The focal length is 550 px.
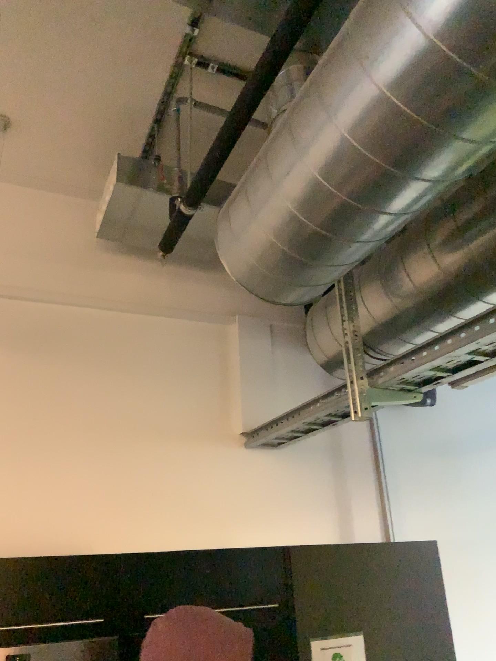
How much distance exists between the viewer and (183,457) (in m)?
2.53

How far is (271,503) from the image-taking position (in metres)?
2.61

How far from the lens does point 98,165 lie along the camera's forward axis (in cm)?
256

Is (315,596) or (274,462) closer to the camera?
(315,596)

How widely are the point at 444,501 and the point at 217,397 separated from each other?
55.3 inches

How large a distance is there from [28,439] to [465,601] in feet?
7.73

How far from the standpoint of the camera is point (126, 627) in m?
1.65

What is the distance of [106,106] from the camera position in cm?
222

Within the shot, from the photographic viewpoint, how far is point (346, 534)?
2699mm

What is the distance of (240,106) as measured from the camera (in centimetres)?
141

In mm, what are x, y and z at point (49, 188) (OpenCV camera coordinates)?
(-966, -660, 2697)

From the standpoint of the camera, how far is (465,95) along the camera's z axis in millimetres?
912

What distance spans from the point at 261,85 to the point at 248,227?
34cm

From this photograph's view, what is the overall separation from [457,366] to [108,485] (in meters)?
1.51

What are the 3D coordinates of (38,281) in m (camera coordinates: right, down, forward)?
(-0.96, -0.19, 2.55)

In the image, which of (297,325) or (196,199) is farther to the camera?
(297,325)

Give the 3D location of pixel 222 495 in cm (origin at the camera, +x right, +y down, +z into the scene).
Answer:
(-11, 79, 253)

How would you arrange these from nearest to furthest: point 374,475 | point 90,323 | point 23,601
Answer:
point 23,601 → point 90,323 → point 374,475

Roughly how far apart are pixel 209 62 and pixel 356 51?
3.94 feet

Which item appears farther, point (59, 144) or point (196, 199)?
point (59, 144)

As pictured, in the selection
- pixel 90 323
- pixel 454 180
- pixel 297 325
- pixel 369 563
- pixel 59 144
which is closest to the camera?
pixel 454 180

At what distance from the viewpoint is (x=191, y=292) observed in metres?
2.88

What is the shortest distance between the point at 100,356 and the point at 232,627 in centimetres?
154
